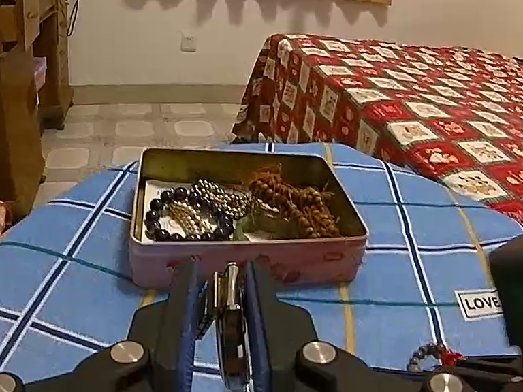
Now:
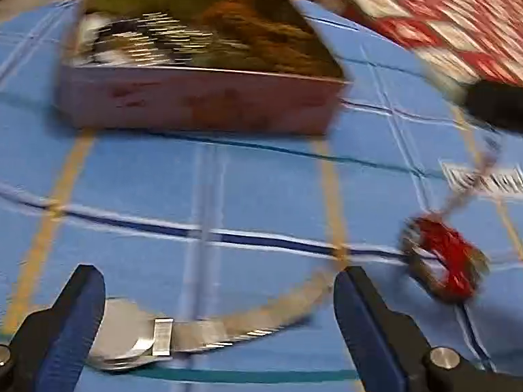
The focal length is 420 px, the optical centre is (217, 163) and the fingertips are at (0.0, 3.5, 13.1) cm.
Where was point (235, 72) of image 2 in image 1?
[266, 242]
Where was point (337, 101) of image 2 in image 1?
[359, 250]
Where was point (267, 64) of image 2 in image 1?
[295, 226]
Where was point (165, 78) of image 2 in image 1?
[210, 251]
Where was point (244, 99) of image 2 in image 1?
[276, 261]
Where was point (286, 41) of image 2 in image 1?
[312, 204]
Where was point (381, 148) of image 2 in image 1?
[398, 286]
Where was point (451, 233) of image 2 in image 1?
[455, 357]
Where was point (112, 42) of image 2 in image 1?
[166, 211]
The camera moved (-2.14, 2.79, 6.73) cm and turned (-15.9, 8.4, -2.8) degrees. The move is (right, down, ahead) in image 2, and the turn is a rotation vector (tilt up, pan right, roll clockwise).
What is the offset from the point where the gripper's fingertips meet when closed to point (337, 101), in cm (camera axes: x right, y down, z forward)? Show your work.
Match in image 1: (359, 250)
Lens distortion: small
With the camera's turn undone = (359, 250) rotated by (15.9, -8.4, 2.8) degrees = (289, 136)
Parallax in x = 289 - 337 = -48 px
Pixels from centre = 289 - 217 = 72 px
Depth = (focal length · move right - pixels from centre · move ahead) / parallax = (420 · (-2.14) - 72 · 6.73) / (-48) = (-898.8 - 484.56) / (-48) = -1383.36 / (-48) = 28.8 cm
Right of the camera ≈ 8.6 cm
Down from the camera ≈ -4.4 cm
From the fingertips = (right, down, depth) - fingertips = (8.6, -4.4, 28.8) - (0.0, 3.5, 13.1) = (8.6, -7.9, 15.7) cm
Would the fingertips close on that exact spot? no
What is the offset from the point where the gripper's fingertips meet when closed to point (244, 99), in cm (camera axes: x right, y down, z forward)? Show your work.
Match in image 1: (276, 261)
Lens distortion: too large to triangulate
Estimated depth ≈ 27.1 cm
Right of the camera = (x - centre x) · depth / focal length = (244 - 217) · 27.1 / 420 = 1.7 cm
Down from the camera = (y - centre y) · depth / focal length = (99 - 163) · 27.1 / 420 = -4.1 cm
From the fingertips = (right, down, depth) - fingertips = (1.7, -4.1, 27.1) - (0.0, 3.5, 13.1) = (1.7, -7.6, 14.0) cm
Would the fingertips close on that exact spot? no
